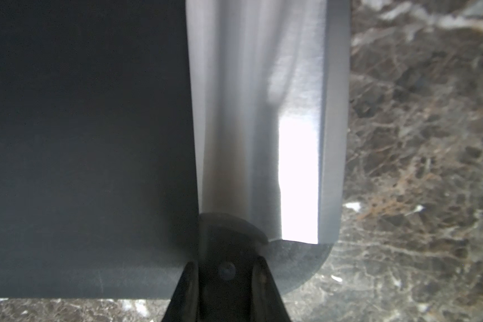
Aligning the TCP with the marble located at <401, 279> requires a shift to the right.
